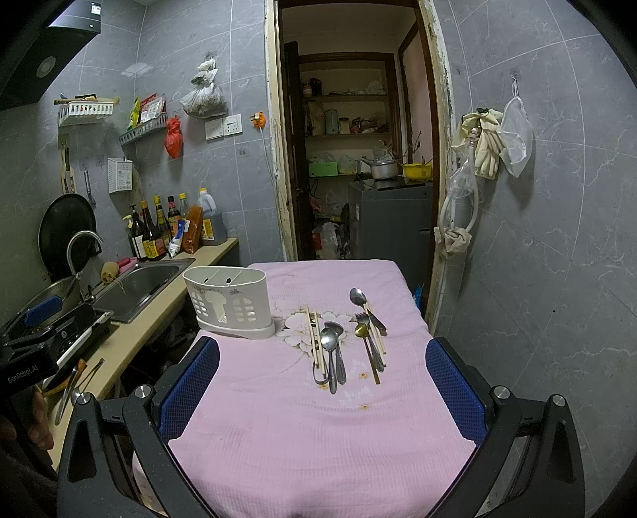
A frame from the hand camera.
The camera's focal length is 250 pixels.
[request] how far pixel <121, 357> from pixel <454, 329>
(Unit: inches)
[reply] ~55.0 in
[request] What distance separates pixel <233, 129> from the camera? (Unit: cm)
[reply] 85.6 cm.
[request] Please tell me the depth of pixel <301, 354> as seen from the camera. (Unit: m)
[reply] Looks like 0.419 m.
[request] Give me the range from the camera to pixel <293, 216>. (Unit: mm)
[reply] About 1104 mm from the camera.
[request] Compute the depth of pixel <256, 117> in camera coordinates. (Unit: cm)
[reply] Somewhere near 81.3 cm.
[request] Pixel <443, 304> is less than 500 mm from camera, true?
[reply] no
